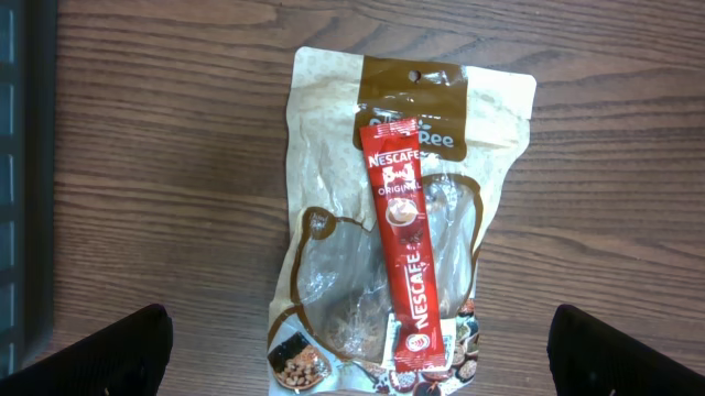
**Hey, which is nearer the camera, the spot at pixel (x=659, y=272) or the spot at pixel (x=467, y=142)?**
The spot at pixel (x=467, y=142) is closer to the camera.

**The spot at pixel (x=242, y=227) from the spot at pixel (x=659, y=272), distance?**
About 12.0 in.

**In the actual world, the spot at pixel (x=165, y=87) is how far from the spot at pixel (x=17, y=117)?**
Best guess: 3.0 in.

